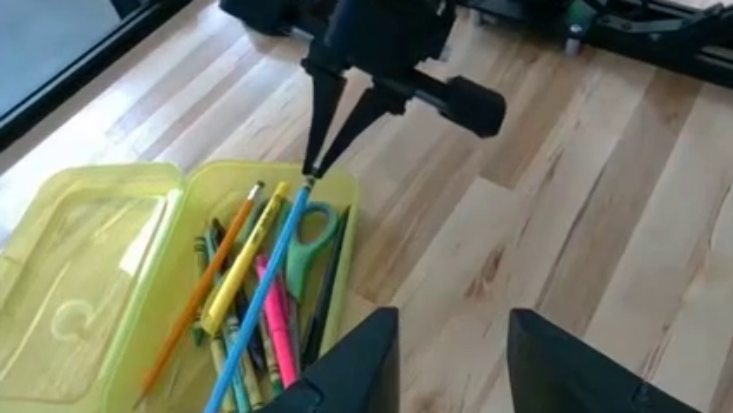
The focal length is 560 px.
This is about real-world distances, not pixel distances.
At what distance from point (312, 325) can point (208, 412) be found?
0.09m

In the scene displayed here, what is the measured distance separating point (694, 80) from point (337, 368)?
0.56 meters

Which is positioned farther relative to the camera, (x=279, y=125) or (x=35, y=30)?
(x=35, y=30)

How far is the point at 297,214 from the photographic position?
410mm

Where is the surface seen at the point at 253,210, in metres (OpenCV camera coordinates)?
(-0.091, 0.004, 0.468)

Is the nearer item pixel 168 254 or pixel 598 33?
pixel 168 254

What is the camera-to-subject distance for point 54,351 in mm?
423

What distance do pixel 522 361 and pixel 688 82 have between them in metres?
0.53

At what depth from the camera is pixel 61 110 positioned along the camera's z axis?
598 mm

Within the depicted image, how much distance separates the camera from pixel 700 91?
1.674 ft

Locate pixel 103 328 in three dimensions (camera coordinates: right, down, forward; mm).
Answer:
(-197, 92, 431)

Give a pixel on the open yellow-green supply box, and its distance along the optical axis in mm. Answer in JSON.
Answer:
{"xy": [113, 316], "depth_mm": 437}

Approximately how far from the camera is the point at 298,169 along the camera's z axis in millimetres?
505

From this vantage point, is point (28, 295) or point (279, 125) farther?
point (279, 125)

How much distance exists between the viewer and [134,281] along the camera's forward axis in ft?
1.49

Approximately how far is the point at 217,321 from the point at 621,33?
1.495 ft

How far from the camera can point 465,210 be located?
0.46 meters

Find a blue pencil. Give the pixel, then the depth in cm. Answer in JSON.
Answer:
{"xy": [246, 328], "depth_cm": 38.5}

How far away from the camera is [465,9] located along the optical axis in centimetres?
62.4
